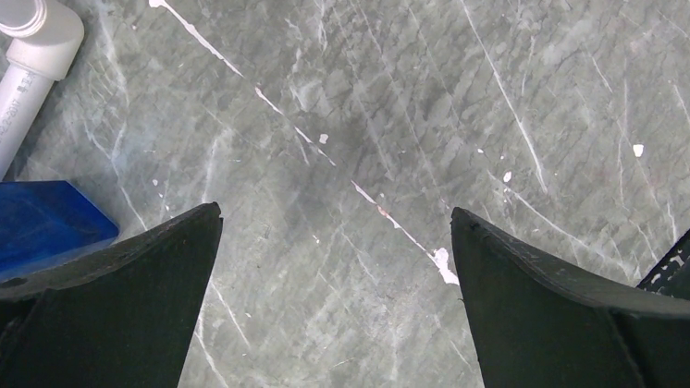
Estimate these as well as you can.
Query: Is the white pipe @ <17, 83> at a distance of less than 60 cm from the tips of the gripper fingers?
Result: Yep
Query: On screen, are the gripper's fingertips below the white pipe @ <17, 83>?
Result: Yep
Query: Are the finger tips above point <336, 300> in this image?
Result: Yep
